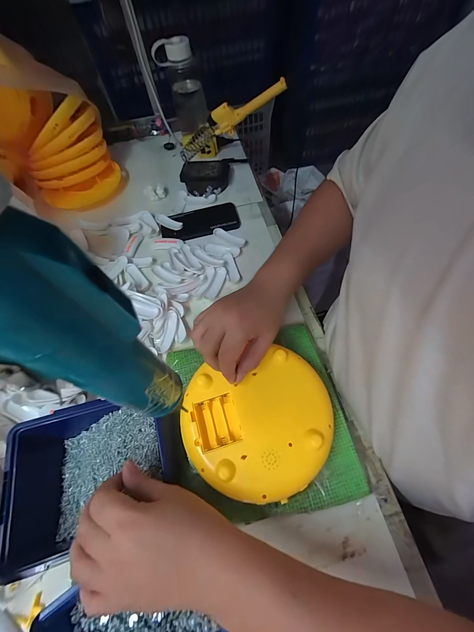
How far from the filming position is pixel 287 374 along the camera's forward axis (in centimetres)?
33.5

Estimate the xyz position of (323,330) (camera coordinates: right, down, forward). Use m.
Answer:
(0.136, 0.023, 0.417)

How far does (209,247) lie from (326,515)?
0.441 m

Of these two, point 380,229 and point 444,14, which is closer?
point 380,229

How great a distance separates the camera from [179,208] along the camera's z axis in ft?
1.886

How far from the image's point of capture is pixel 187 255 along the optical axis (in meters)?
0.503

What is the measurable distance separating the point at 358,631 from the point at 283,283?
0.964 ft

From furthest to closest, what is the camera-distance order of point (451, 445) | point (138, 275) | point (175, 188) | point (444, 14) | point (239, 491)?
point (444, 14) > point (175, 188) > point (138, 275) > point (239, 491) > point (451, 445)

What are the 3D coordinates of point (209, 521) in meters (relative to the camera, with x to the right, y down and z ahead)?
(-0.024, 0.177, 0.228)

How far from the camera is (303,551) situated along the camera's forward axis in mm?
289

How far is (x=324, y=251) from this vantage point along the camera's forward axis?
362 millimetres

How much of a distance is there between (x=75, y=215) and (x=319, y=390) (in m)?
0.617

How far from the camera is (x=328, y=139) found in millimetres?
1496

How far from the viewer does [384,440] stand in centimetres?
30.7

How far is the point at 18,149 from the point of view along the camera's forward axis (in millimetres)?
570

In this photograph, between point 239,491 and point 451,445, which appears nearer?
point 451,445

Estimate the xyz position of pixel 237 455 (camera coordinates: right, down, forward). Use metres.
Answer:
(0.001, 0.155, 0.293)

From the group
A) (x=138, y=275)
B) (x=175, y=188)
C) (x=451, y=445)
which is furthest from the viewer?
(x=175, y=188)

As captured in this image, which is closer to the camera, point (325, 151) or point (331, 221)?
point (331, 221)

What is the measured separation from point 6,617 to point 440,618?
1.120 ft

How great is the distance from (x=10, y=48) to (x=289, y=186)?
30.62 inches

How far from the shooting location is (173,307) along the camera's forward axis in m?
0.442

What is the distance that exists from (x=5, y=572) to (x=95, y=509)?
116 mm
